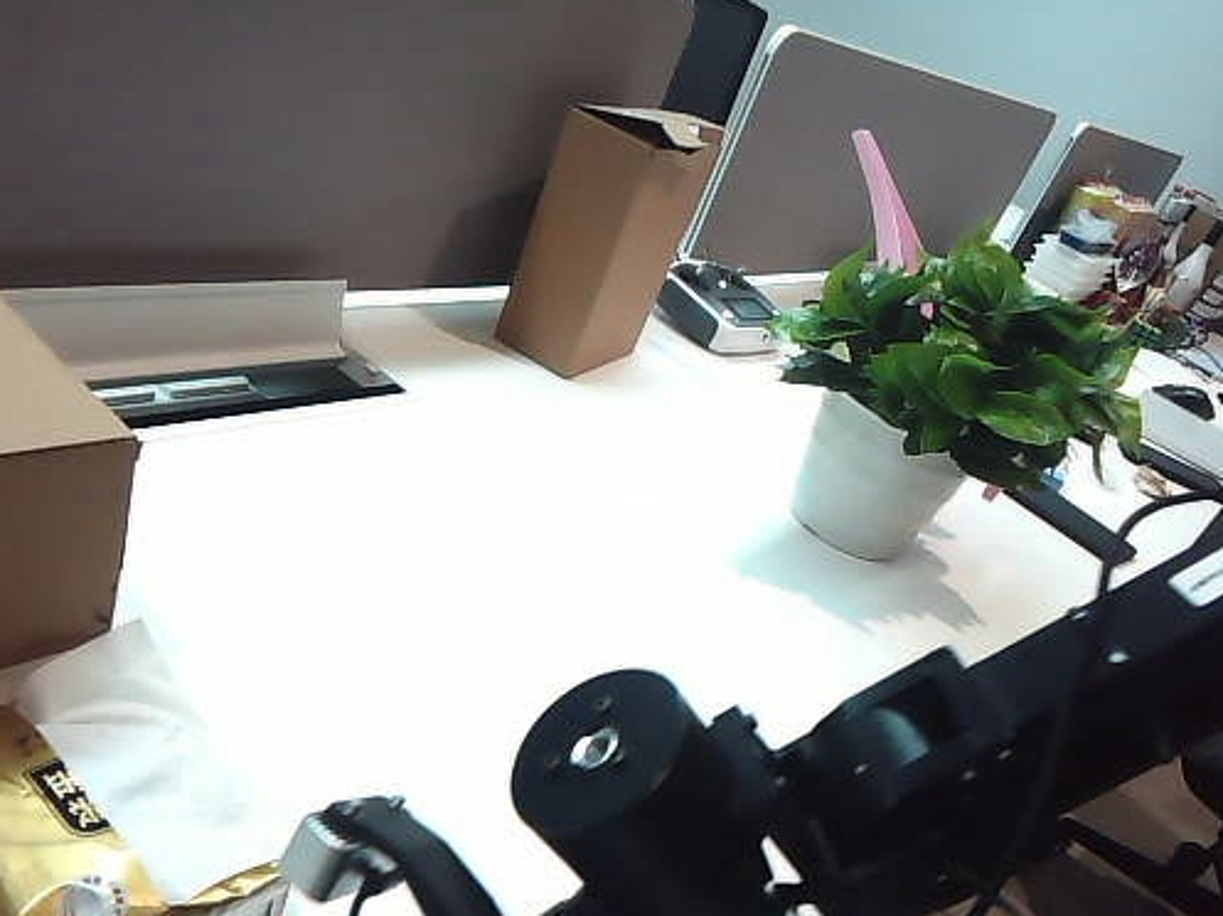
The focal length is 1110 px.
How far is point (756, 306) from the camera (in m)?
1.419
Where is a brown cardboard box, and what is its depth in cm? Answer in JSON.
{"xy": [628, 168], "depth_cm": 102.4}
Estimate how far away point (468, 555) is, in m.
0.791
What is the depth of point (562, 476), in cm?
94.5
